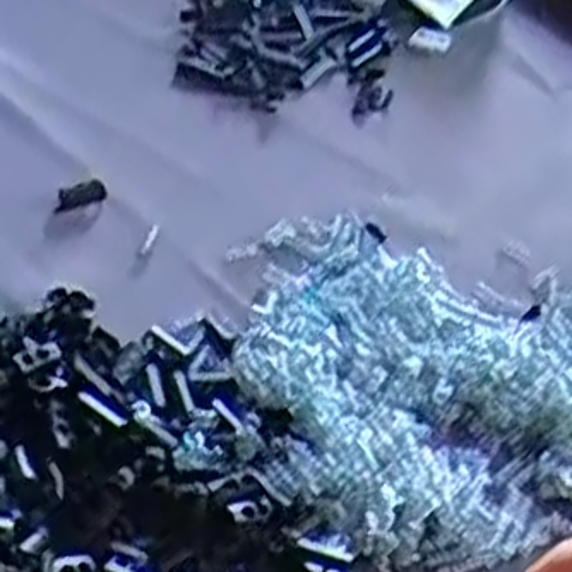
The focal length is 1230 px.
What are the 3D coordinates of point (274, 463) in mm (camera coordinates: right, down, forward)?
(-4, 60, 412)

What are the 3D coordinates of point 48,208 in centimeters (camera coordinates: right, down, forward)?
(-9.6, -3.2, 49.7)

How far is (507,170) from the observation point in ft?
1.802

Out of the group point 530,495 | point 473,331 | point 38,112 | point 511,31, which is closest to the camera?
point 530,495

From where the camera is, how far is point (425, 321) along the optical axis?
0.464 m

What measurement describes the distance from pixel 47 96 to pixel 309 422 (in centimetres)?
21.0

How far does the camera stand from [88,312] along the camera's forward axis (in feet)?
1.465

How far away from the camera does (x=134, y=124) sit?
0.534 m

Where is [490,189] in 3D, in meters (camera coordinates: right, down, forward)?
(0.089, -0.042, 0.538)

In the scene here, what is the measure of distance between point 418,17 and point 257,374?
255 millimetres

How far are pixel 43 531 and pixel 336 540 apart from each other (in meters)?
0.094

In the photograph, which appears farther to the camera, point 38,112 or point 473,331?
point 38,112

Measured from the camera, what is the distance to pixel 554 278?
1.633 ft

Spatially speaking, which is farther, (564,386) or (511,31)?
(511,31)

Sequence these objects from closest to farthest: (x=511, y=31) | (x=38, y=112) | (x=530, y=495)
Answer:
(x=530, y=495) < (x=38, y=112) < (x=511, y=31)

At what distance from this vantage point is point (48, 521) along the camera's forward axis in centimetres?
38.2

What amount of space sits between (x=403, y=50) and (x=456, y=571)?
0.903ft

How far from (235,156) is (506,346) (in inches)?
5.87

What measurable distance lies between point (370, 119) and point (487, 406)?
169mm

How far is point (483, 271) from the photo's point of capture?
501mm

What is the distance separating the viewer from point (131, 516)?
39.0 centimetres

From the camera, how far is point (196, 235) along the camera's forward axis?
0.492 m

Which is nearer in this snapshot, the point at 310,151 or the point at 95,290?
the point at 95,290
